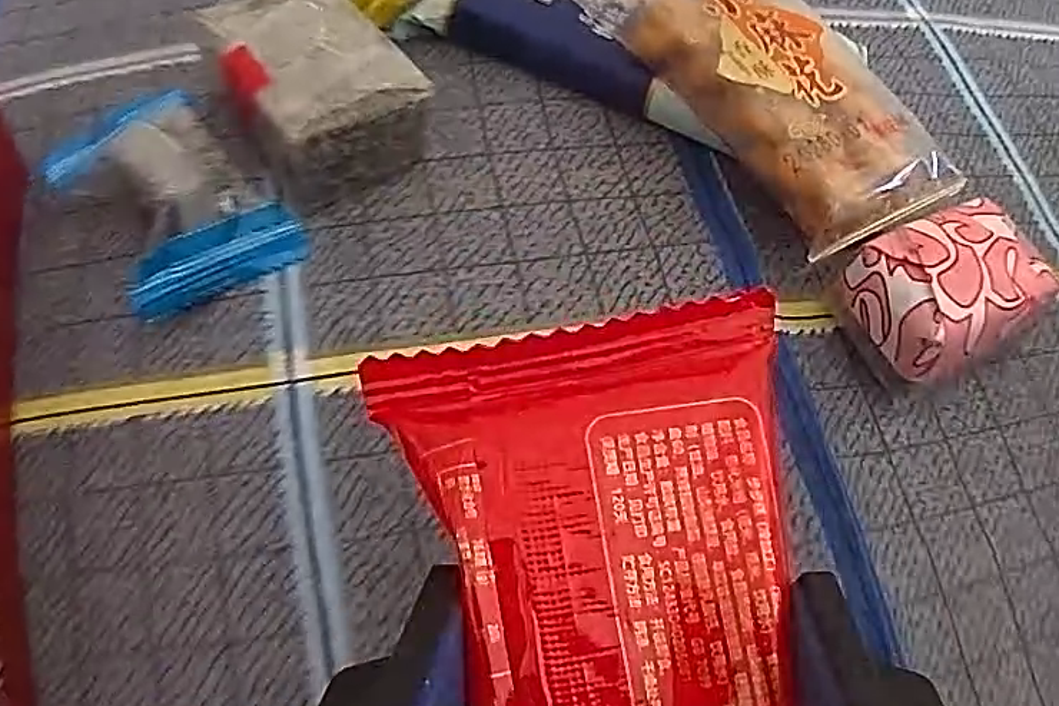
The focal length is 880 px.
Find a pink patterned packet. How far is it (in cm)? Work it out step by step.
Position in the image: (943, 292)
Edges: (894, 228), (991, 357)
Span in the image = sqrt((991 - 894)**2 + (357 - 228)**2) = 161 px
Actual span ~ 3.6 cm
Depth = focal length * actual span / span in the image = 880 * 3.6 / 161 = 19.7 cm
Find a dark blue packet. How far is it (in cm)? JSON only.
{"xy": [543, 6], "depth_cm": 22.1}
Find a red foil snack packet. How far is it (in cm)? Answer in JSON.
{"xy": [628, 629], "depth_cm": 11.0}
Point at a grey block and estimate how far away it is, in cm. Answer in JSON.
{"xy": [321, 85], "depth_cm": 18.0}
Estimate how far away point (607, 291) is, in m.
0.197
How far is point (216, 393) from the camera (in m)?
0.170
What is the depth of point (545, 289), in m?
0.195
